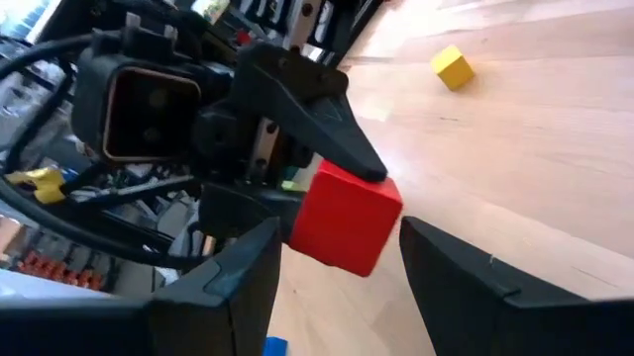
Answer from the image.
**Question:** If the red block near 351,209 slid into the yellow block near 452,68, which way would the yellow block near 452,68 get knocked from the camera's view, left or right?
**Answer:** right

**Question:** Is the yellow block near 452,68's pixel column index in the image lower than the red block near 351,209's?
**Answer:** no

